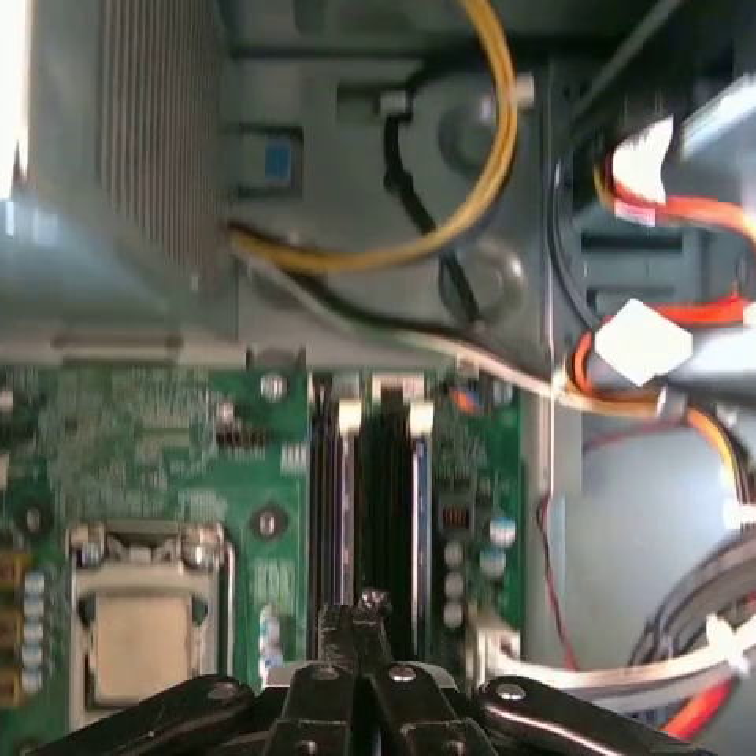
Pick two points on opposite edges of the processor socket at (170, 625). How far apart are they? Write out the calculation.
Real size ≈ 5.0 cm
Edge pixels: (71, 625), (232, 625)
Apparent size = 232 - 71 = 161 px
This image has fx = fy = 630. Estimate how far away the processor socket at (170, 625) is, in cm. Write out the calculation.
Distance = focal length · real size / apparent size = 630 · 5.0 / 161 = 19.6 cm
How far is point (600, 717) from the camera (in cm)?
9.0
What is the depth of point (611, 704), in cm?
15.0
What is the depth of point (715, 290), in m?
0.205
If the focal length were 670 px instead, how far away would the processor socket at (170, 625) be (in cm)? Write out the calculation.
Distance = focal length · real size / apparent size = 670 · 5.0 / 161 = 20.8 cm
